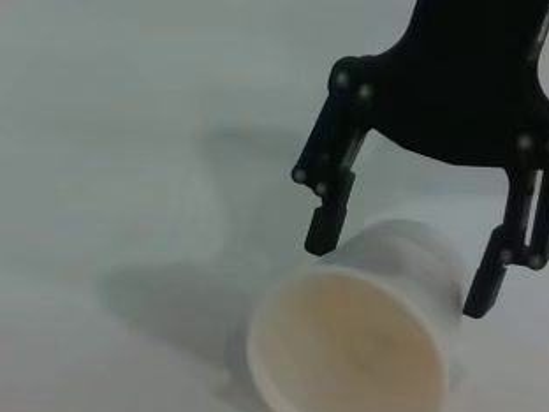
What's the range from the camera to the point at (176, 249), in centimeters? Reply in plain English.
The camera is separated from the point at (176, 249) by 49.2 cm.
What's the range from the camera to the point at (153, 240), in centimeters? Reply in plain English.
The camera is separated from the point at (153, 240) by 49.6 cm.
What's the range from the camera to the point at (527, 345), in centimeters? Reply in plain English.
The camera is separated from the point at (527, 345) by 46.9 cm.
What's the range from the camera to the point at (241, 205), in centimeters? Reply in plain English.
The camera is separated from the point at (241, 205) by 53.4 cm.
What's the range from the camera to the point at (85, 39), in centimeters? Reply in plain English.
The camera is separated from the point at (85, 39) by 68.0 cm.
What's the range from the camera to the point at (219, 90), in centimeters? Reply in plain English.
The camera is separated from the point at (219, 90) by 64.3 cm.
